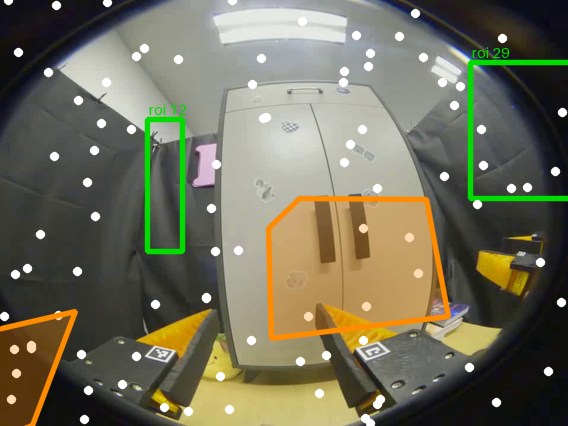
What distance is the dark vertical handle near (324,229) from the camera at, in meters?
0.389 metres

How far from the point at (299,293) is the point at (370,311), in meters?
0.190 metres

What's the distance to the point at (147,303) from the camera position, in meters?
0.791 metres

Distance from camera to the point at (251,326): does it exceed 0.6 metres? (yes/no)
no

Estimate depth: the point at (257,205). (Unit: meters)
0.445 metres

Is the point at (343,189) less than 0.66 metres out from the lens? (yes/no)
yes

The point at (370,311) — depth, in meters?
0.364 metres

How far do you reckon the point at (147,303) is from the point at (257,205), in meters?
1.039 metres

